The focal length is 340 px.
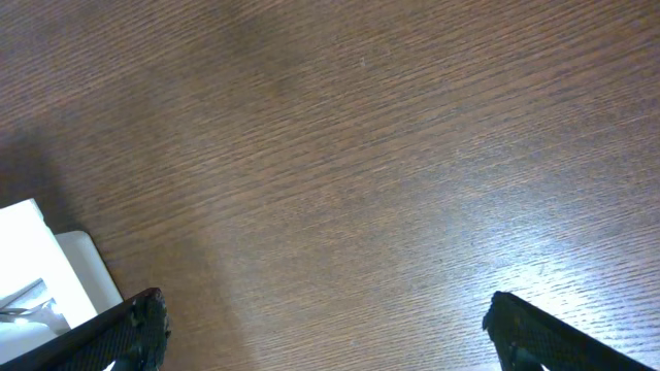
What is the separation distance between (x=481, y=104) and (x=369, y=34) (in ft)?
0.246

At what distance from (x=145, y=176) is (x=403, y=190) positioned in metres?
0.166

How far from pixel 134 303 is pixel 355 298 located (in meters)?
0.164

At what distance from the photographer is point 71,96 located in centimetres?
21.1

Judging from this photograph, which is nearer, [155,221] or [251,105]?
[251,105]

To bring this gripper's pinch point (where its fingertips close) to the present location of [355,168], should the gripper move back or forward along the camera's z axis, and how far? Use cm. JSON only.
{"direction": "forward", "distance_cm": 11.0}

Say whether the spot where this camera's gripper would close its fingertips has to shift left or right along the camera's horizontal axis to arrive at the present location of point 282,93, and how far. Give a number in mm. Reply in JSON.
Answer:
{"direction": "left", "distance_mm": 27}

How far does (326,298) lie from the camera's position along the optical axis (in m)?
0.224

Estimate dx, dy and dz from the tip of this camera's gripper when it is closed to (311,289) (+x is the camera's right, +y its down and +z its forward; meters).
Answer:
(-0.010, 0.035, 0.129)

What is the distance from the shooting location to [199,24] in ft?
0.640

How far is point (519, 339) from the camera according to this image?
80mm

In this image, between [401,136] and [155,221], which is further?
[155,221]

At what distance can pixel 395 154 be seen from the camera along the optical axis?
0.201 meters

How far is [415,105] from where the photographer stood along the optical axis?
194mm

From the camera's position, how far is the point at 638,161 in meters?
0.189

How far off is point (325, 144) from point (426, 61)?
75 mm

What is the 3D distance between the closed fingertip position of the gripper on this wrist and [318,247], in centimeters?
12.3

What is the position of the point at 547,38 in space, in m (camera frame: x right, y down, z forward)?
(0.120, -0.080, 0.181)

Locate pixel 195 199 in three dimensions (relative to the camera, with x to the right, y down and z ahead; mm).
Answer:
(-86, 10, 218)

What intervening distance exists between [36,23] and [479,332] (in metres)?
0.341

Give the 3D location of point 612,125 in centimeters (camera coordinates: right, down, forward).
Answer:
(16.1, -3.3, 18.7)

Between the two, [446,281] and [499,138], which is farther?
[446,281]

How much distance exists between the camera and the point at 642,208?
19.4 centimetres

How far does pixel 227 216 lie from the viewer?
0.218 meters

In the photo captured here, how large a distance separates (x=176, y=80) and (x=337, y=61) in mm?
99
